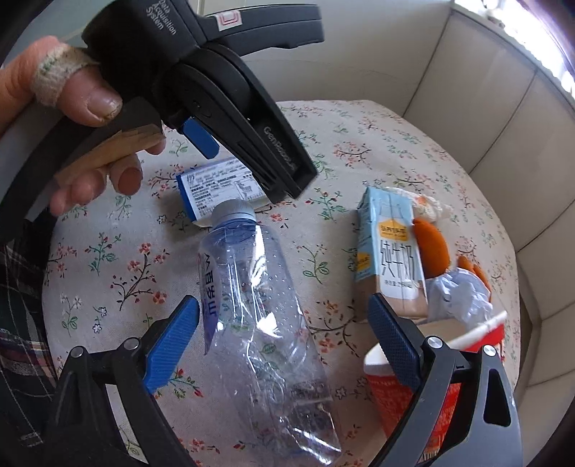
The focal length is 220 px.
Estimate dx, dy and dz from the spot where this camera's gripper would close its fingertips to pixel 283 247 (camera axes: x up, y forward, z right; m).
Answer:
(0.028, 0.052, -0.002)

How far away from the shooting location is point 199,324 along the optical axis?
0.139m

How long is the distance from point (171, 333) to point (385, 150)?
0.322 metres

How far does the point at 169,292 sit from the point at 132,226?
0.248 ft

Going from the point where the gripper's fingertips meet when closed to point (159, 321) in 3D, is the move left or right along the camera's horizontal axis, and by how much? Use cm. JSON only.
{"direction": "left", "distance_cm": 5.5}

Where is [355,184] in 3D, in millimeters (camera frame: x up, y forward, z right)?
(60, 237, 81)

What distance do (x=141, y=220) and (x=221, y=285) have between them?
0.121m

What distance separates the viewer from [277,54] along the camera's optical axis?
0.361 m

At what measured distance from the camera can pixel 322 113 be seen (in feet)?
1.011

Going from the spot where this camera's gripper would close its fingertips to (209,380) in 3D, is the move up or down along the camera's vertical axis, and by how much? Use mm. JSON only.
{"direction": "down", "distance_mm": 59}

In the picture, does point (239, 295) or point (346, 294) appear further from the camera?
point (346, 294)

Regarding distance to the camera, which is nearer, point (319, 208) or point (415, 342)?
point (415, 342)

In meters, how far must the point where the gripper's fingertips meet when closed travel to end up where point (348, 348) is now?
0.069

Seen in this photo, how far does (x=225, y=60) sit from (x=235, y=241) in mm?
93

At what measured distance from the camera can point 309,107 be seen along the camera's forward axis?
0.318m

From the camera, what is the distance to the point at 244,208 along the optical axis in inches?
5.54

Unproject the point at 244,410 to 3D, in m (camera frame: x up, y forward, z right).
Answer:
(-0.112, 0.110, -0.025)

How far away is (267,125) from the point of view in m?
0.091

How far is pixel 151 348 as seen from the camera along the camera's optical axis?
0.064m

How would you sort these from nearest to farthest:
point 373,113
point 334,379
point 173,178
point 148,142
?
point 148,142, point 334,379, point 173,178, point 373,113

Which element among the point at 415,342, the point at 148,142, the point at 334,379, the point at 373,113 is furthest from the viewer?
the point at 373,113

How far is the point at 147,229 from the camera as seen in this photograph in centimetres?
16.7

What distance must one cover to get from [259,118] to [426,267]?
0.183 meters

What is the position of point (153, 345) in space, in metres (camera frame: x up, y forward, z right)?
(-0.041, 0.066, -0.049)

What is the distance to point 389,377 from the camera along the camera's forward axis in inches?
3.68

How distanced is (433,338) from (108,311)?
0.672 feet

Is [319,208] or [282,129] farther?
[319,208]
